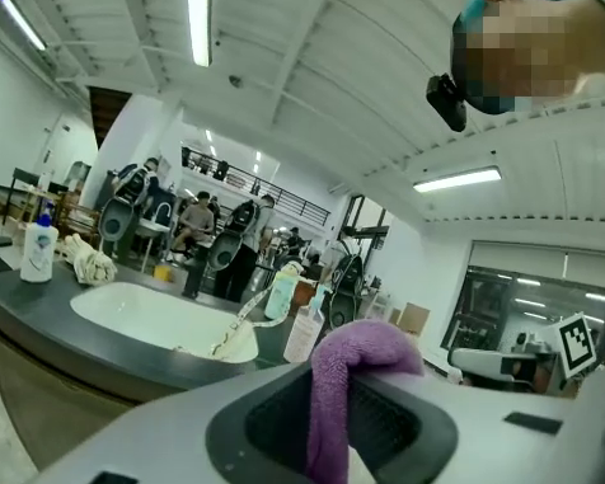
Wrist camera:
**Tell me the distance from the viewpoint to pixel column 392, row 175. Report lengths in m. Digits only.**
2.97

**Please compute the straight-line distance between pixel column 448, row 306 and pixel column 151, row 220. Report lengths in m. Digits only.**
5.04

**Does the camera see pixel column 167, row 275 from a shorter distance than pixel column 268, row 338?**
No.

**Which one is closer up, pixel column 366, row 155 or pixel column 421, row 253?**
pixel column 366, row 155

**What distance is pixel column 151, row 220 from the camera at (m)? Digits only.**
2.41

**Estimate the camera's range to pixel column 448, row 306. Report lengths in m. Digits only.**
2.83

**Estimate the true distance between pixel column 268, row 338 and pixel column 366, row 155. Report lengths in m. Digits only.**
3.04

